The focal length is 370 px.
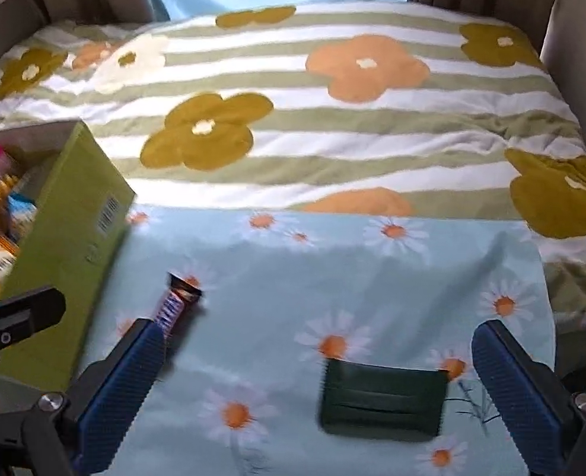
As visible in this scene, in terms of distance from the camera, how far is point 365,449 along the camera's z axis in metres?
0.24

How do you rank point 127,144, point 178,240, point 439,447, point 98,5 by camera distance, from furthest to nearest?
point 98,5 → point 127,144 → point 178,240 → point 439,447

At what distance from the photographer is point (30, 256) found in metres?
0.24

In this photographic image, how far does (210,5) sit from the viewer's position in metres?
1.28

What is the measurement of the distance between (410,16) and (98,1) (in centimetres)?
135.6

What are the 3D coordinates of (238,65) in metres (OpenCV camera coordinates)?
(-0.145, -0.440, 0.856)

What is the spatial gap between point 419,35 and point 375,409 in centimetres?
92.4

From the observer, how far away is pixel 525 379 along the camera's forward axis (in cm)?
7.3

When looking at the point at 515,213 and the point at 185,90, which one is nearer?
the point at 515,213

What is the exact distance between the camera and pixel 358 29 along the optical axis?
858 millimetres

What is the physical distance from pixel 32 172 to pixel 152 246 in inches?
6.68

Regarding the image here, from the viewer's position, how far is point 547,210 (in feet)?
1.46

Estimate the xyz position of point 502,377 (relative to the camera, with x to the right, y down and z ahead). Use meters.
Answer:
(0.058, 0.040, 0.085)

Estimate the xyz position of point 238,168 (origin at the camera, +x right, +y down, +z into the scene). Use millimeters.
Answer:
(-103, -130, 671)

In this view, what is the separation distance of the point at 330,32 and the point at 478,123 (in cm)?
48.5

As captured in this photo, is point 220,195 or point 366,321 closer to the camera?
point 366,321

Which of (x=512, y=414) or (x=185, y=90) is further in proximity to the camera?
(x=185, y=90)

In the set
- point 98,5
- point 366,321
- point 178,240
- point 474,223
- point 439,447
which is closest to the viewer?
point 439,447

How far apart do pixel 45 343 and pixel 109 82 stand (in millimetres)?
938

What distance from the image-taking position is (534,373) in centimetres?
7.3

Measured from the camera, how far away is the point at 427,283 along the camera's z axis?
0.985 feet

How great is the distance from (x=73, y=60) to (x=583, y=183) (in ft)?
5.03

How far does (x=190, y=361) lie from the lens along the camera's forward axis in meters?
0.29
